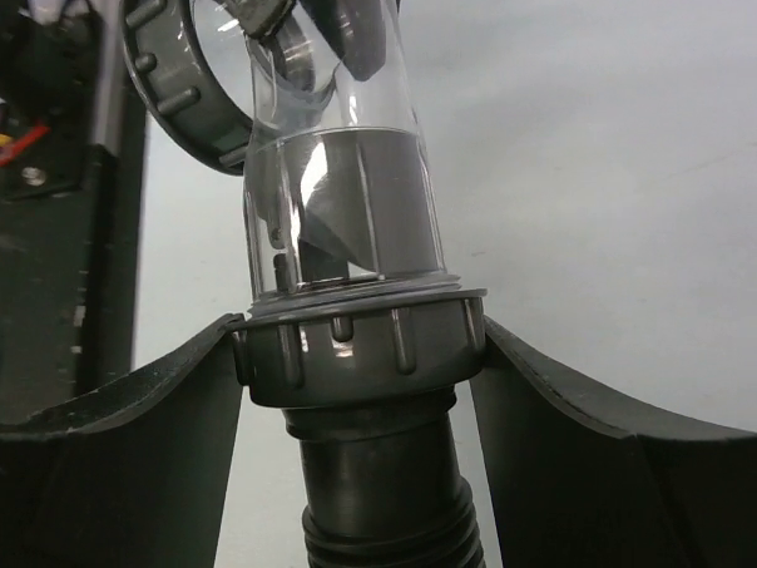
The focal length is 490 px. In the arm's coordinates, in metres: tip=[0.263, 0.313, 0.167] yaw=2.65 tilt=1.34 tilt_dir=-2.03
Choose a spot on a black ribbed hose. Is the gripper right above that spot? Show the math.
Black ribbed hose: pixel (387, 505)
Where the gripper would land: (357, 321)
Gap right in the picture ≈ 0.009 m
Gap up in the picture ≈ -0.052 m
Picture right, in the arm's axes = (cos(yaw), sin(yaw)) = (cos(2.65), sin(2.65)) = (-0.882, 0.472)
Picture up, in the arm's axes = (-sin(yaw), cos(yaw)) = (-0.472, -0.882)
Move = gap right × picture right + gap up × picture up = 0.009 × (-0.882, 0.472) + (-0.052) × (-0.472, -0.882) = (0.017, 0.050) m
Target = tip + move = (0.263, 0.313) + (0.017, 0.050) = (0.280, 0.363) m
Distance to move = √(0.017² + 0.050²) = 0.053 m
Lined up (within 0.02 m)? 0.053 ≥ 0.02, so no
